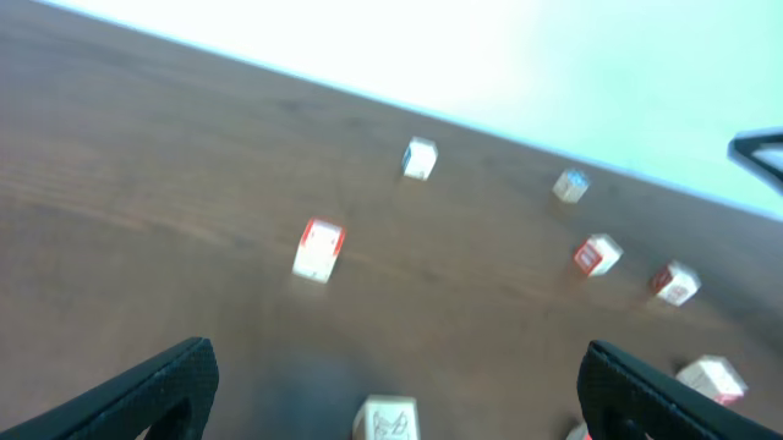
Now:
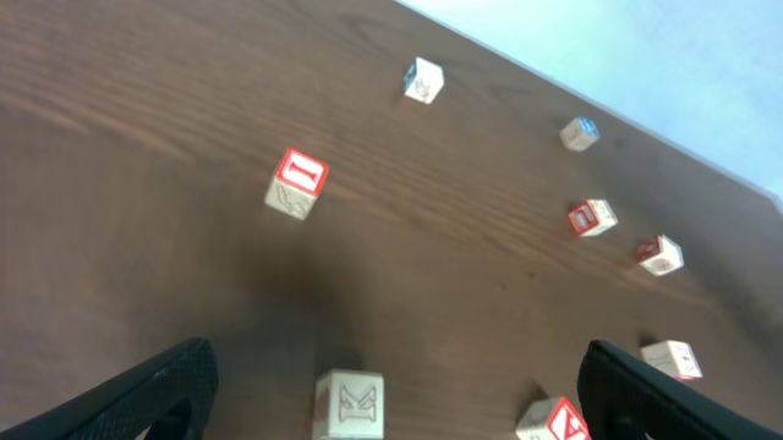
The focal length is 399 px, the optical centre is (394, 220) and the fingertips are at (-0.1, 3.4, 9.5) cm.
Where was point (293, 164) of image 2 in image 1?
[313, 233]
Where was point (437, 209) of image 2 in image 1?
[446, 264]
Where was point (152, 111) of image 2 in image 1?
[196, 209]
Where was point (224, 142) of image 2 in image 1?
[255, 227]
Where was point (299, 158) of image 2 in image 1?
[318, 227]
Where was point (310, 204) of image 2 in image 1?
[330, 267]
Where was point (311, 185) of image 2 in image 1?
[330, 249]
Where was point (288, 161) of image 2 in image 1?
[309, 232]
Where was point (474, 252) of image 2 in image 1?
[487, 298]
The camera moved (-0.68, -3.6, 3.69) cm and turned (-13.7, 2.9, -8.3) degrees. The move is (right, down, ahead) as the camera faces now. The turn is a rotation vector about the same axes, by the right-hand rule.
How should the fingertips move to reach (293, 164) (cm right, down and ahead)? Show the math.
Same point in image 1: (313, 233)
Lens distortion: small
With the camera's turn undone = (313, 233) rotated by (13.7, -2.9, 8.3) degrees = (295, 122)
Disparity in y = 122 - 164 = -42 px
Pixels from centre = 122 - 220 = -98 px
Depth = (focal length · move down - pixels from centre · move ahead) / disparity = (399 · (-3.6) - (-98) · 3.69) / (-42) = (-1436.4 - (-361.62)) / (-42) = -1074.78 / (-42) = 25.6 cm
Right of the camera = (x - centre x) · depth / focal length = (293 - 394) · 25.6 / 399 = -6.5 cm
Down from the camera = (y - centre y) · depth / focal length = (164 - 220) · 25.6 / 399 = -3.6 cm
From the fingertips = (right, down, depth) - fingertips = (-6.5, -3.6, 25.6) - (-0.1, 3.4, 9.5) = (-6.4, -7.0, 16.1) cm
Between the fingers? no
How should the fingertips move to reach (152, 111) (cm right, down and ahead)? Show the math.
Same point in image 1: (196, 209)
Lens distortion: small
With the camera's turn undone = (196, 209) rotated by (13.7, -2.9, 8.3) degrees = (171, 77)
Disparity in y = 77 - 111 = -34 px
Pixels from centre = 77 - 220 = -143 px
Depth = (focal length · move down - pixels from centre · move ahead) / disparity = (399 · (-3.6) - (-143) · 3.69) / (-34) = (-1436.4 - (-527.67)) / (-34) = -908.73 / (-34) = 26.7 cm
Right of the camera ≈ -16.3 cm
Down from the camera ≈ -7.4 cm
From the fingertips = (right, down, depth) - fingertips = (-16.3, -7.4, 26.7) - (-0.1, 3.4, 9.5) = (-16.2, -10.8, 17.2) cm
Between the fingers? no
